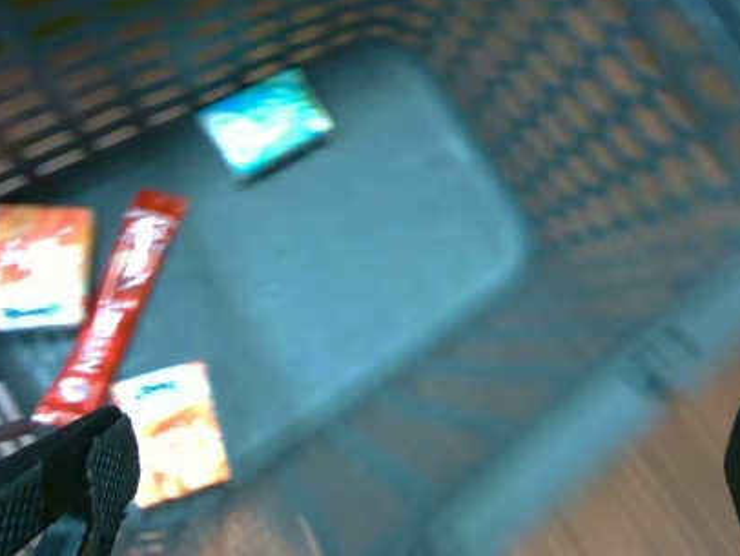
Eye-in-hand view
<question>left or right to line up w/ the red bar-shaped wrapper?</question>
<answer>left</answer>
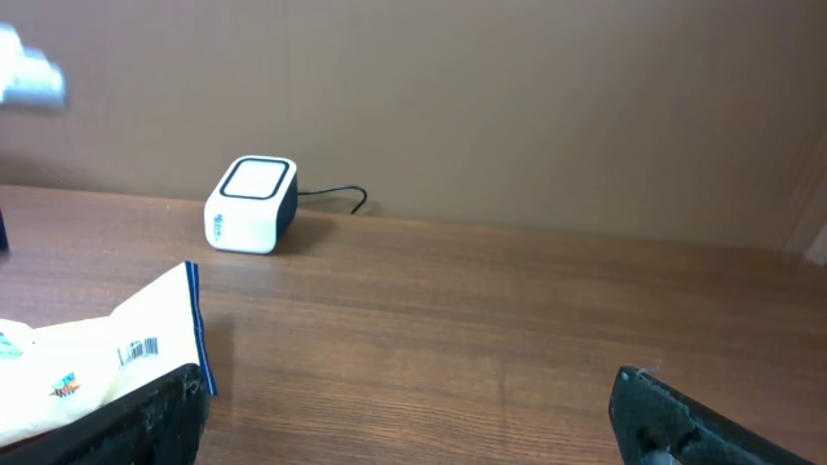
<question>left or right to line up w/ the white barcode scanner?</question>
<answer>left</answer>
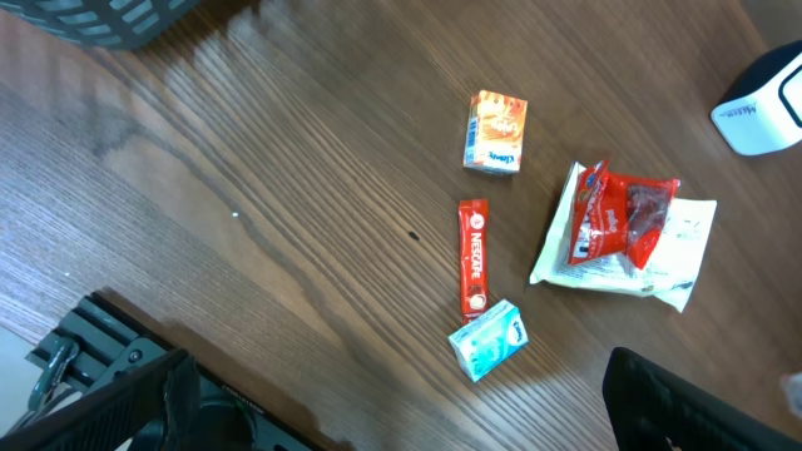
<question>left or right to line up w/ the grey plastic basket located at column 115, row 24?</question>
<answer>left</answer>
